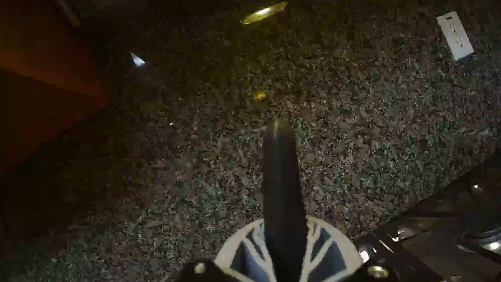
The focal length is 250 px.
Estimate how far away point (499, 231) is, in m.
0.302
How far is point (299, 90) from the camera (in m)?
0.491
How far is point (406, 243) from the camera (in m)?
0.380
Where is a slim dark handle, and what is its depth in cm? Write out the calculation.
Pixel: (286, 228)
Endpoints: (264, 223), (305, 220)
Size in pixels = √((305 - 264)² + (223 - 220)²) = 41 px
Actual size ≈ 1.7 cm
Depth = focal length × actual size / size in pixels = 250 × 1.7 / 41 = 10.4 cm
